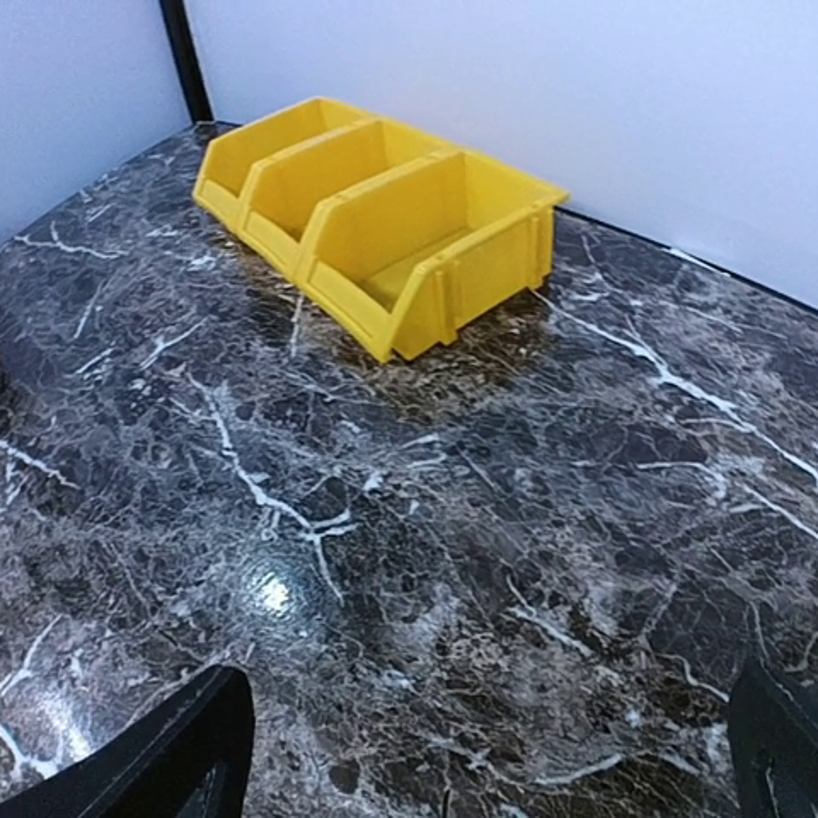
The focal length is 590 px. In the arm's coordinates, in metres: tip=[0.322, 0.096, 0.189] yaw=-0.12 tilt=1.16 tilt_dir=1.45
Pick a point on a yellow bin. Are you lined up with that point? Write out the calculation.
Yellow bin: at (404, 230)
Spot straight below the gripper: (491, 783)
Offset right in the picture ≈ -0.069 m
Offset up in the picture ≈ 0.393 m
Picture right, in the arm's axes = (cos(yaw), sin(yaw)) = (cos(-0.12), sin(-0.12)) = (0.993, -0.120)
Picture up, in the arm's axes = (-sin(yaw), cos(yaw)) = (0.120, 0.993)
Move = offset right × picture right + offset up × picture up = -0.069 × (0.993, -0.120) + 0.393 × (0.120, 0.993) = (-0.021, 0.399) m
Goal = tip + move = (0.322, 0.096) + (-0.021, 0.399) = (0.301, 0.495) m
Length of the move = √((-0.021)² + 0.399²) = 0.400 m
Lined up (within 0.02 m)? 0.400 ≥ 0.02, so no
